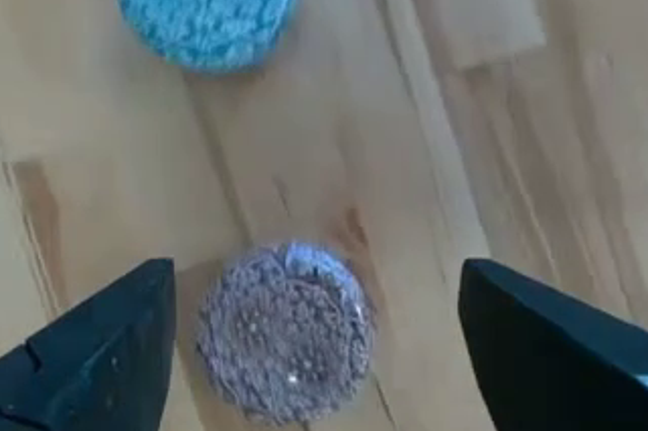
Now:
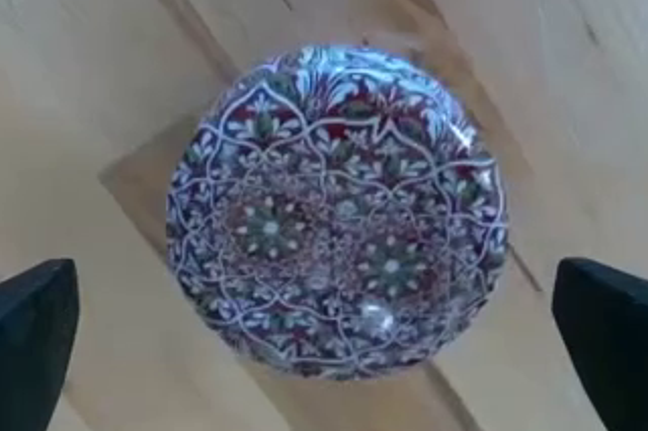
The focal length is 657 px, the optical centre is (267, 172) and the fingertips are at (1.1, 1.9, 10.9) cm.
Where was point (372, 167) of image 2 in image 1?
[310, 310]
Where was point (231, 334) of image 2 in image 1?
[215, 380]
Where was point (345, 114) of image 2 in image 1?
[304, 280]
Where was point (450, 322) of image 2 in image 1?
[329, 402]
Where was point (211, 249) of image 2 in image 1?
[220, 331]
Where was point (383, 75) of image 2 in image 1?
[327, 268]
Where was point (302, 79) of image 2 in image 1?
[288, 258]
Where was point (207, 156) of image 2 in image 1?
[233, 282]
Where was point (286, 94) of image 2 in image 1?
[279, 263]
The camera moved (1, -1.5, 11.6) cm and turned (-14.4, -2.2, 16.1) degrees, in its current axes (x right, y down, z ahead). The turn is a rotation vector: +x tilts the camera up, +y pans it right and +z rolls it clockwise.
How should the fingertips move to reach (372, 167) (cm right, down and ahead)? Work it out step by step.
In image 1: (310, 310)
Lens distortion: small
Without the rotation = (310, 310) rotated by (14.4, 2.2, -16.1) degrees = (347, 125)
Parallax in y = 125 − 167 = -42 px
Pixels from centre = 125 − 172 = -47 px
Depth = (focal length × move down − pixels from centre × move ahead) / parallax = (657 × (-1.5) − (-47) × 11.6) / (-42) = (-985.5 − (-545.2)) / (-42) = -440.3 / (-42) = 10.5 cm
Right of the camera = (x − centre x) × depth / focal length = (372 − 267) × 10.5 / 657 = 1.7 cm
Down from the camera = (y − centre y) × depth / focal length = (167 − 172) × 10.5 / 657 = -0.1 cm
From the fingertips = (right, down, depth) − fingertips = (1.7, -0.1, 10.5) − (1.1, 1.9, 10.9) = (0.6, -2.0, -0.4) cm
Between the fingers? no
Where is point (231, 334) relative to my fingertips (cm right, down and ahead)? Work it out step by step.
In image 1: (215, 380)
Lens distortion: small
Without the rotation = (215, 380) rotated by (14.4, 2.2, -16.1) degrees = (276, 213)
Parallax in y = 213 − 334 = -121 px
Pixels from centre = 213 − 172 = 41 px
Depth = (focal length × move down − pixels from centre × move ahead) / parallax = (657 × (-1.5) − 41 × 11.6) / (-121) = (-985.5 − 475.6) / (-121) = -1461.1 / (-121) = 12.1 cm
Right of the camera = (x − centre x) × depth / focal length = (231 − 267) × 12.1 / 657 = -0.7 cm
Down from the camera = (y − centre y) × depth / focal length = (334 − 172) × 12.1 / 657 = 3.0 cm
From the fingertips = (right, down, depth) − fingertips = (-0.7, 3.0, 12.1) − (1.1, 1.9, 10.9) = (-1.8, 1.1, 1.2) cm
Between the fingers? maybe
